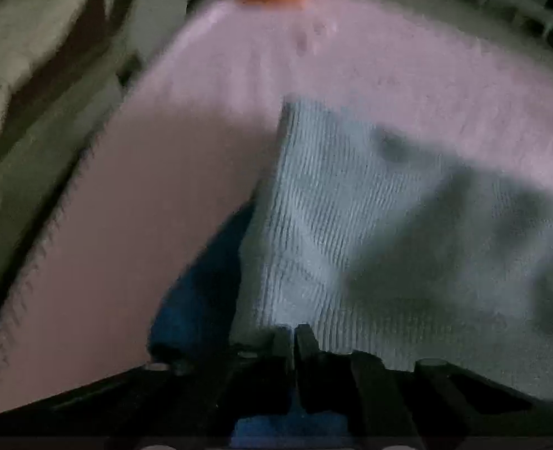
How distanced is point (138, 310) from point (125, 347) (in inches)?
0.77

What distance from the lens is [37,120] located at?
21.9 centimetres

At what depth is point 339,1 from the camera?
44.2cm

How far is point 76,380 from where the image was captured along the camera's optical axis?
156 mm

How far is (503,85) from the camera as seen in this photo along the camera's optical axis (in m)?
0.42

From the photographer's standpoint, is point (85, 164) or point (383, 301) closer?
point (383, 301)

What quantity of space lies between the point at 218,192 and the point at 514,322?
0.581ft

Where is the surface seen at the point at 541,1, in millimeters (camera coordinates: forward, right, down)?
(1654, 1419, -1219)

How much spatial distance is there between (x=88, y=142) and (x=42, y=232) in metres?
0.08

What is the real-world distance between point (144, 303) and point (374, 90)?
258mm

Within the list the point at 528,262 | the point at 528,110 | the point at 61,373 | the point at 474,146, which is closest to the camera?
the point at 61,373

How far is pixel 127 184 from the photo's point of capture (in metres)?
0.23

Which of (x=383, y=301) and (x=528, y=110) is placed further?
(x=528, y=110)

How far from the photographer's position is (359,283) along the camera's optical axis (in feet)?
0.60

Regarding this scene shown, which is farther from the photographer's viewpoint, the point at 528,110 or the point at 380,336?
the point at 528,110

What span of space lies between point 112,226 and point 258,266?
0.309 feet

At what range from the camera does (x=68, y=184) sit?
21.9 cm

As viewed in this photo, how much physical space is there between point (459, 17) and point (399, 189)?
1.88 metres

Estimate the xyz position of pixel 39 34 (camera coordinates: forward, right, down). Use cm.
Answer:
(21.3, -15.2, -12.3)

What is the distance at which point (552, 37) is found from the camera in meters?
1.76

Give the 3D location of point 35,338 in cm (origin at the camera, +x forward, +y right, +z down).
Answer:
(16.2, -11.1, 5.1)

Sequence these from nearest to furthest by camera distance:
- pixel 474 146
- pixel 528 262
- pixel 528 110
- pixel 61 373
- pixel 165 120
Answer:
pixel 61 373, pixel 528 262, pixel 165 120, pixel 474 146, pixel 528 110

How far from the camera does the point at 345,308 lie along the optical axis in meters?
0.17
